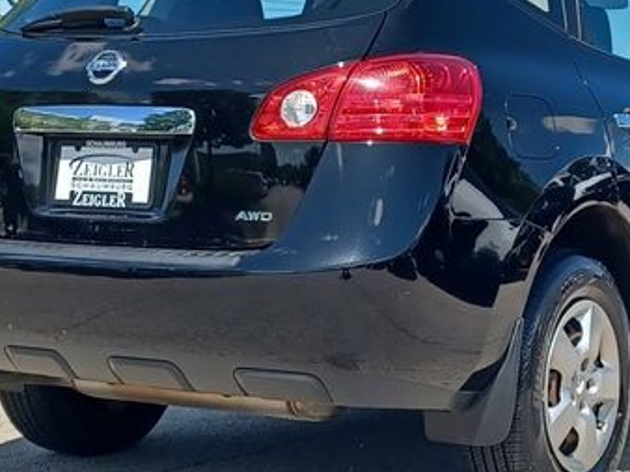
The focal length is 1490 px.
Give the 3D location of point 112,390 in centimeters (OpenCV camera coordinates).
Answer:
(-57, 44, 424)

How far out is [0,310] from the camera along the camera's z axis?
4103 millimetres

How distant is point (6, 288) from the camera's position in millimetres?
4065

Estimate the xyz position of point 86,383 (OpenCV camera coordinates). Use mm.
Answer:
(-639, 412, 4220)

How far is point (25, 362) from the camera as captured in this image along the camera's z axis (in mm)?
4177

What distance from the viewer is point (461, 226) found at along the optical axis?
376 centimetres

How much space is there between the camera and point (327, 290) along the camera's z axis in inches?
144

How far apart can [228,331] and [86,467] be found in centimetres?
152

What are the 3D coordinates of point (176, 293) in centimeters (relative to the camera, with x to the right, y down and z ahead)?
(-35, 15, 379)

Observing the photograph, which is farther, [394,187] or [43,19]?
[43,19]

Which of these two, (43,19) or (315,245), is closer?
(315,245)

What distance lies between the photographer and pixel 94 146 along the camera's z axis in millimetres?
4034

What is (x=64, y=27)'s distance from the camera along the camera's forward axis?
4.32 metres

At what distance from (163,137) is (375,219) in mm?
641

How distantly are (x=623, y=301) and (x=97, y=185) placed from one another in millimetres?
1697

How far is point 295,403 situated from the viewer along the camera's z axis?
3.91 meters

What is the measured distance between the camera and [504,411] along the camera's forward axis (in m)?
3.94

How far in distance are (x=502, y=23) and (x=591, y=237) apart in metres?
0.75

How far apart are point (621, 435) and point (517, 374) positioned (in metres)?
0.69

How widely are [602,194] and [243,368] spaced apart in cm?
121
